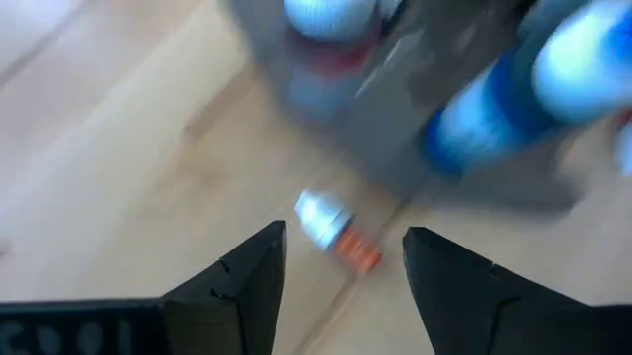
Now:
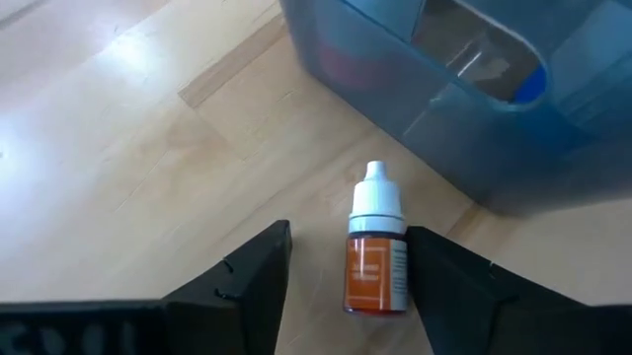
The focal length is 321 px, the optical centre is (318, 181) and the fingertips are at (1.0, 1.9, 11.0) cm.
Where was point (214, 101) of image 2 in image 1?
[212, 136]
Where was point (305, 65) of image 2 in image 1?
[281, 107]
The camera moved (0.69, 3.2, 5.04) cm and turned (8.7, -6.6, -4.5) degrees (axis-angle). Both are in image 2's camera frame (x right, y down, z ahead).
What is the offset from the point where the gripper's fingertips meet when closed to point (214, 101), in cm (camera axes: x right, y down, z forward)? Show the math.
Match in image 1: (212, 136)
Lens distortion: small
Corrected for the turn = (212, 136) rotated by (-8.7, 6.6, 4.5) degrees = (254, 179)
Shift in y = 179 - 101 = 78 px
Pixels from centre = 179 - 181 = -2 px
Depth = (focal length × move down - pixels from centre × move ahead) / shift = (321 × 3.2 - (-2) × 5.04) / 78 = (1027.2 - (-10.08)) / 78 = 1037.28 / 78 = 13.3 cm
Right of the camera = (x - centre x) × depth / focal length = (214 - 318) × 13.3 / 321 = -4.3 cm
Down from the camera = (y - centre y) × depth / focal length = (101 - 181) × 13.3 / 321 = -3.3 cm
Offset = (right, down, depth) - fingertips = (-4.3, -3.3, 13.3) - (1.0, 1.9, 11.0) = (-5.3, -5.2, 2.3) cm
Would closing now pinch that exact spot? no
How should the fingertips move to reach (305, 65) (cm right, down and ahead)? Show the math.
Match in image 1: (281, 107)
Lens distortion: small
Corrected for the turn = (281, 107) rotated by (-8.7, 6.6, 4.5) degrees = (322, 156)
Shift in y = 156 - 65 = 91 px
Pixels from centre = 156 - 181 = -25 px
Depth = (focal length × move down - pixels from centre × move ahead) / shift = (321 × 3.2 - (-25) × 5.04) / 91 = (1027.2 - (-126)) / 91 = 1153.2 / 91 = 12.7 cm
Right of the camera = (x - centre x) × depth / focal length = (305 - 318) × 12.7 / 321 = -0.5 cm
Down from the camera = (y - centre y) × depth / focal length = (65 - 181) × 12.7 / 321 = -4.6 cm
Offset = (right, down, depth) - fingertips = (-0.5, -4.6, 12.7) - (1.0, 1.9, 11.0) = (-1.5, -6.5, 1.7) cm
Would closing now pinch that exact spot? no
